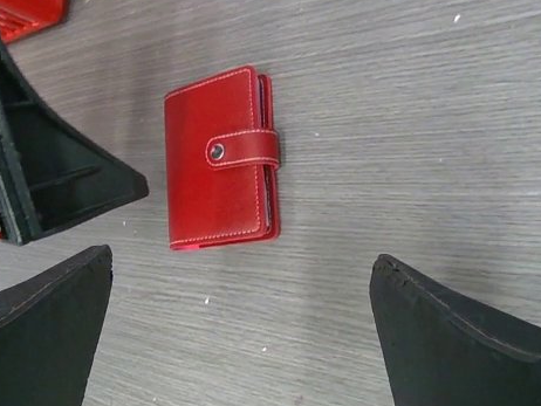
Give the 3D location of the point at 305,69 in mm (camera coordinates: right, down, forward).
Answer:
(20, -79, 273)

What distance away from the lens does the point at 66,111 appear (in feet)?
1.27

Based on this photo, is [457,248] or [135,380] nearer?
[457,248]

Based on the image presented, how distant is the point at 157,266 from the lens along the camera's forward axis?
31.0cm

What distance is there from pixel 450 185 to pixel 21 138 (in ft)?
0.67

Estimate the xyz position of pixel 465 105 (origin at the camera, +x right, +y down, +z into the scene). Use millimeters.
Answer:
(94, -47, 226)

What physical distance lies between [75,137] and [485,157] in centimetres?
19.9

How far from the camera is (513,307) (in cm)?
20.4

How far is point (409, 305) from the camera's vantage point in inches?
4.58

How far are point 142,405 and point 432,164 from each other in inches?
9.34

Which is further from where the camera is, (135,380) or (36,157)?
(135,380)

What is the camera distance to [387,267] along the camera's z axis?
13.6 centimetres

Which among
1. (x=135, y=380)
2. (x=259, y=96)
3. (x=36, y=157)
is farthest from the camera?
(x=135, y=380)

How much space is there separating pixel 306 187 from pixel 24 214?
0.478ft

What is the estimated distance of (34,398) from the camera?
0.10m

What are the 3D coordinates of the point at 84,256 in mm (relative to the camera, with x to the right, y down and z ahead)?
(-55, 16, 133)

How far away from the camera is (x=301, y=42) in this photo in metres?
0.28

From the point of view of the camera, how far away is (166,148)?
0.30 m

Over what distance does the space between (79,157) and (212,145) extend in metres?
0.07

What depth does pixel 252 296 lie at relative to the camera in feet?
0.88

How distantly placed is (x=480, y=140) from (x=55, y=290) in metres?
0.20

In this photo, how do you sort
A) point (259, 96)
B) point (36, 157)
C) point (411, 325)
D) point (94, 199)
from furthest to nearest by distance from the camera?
1. point (259, 96)
2. point (94, 199)
3. point (36, 157)
4. point (411, 325)

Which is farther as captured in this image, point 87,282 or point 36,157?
point 36,157
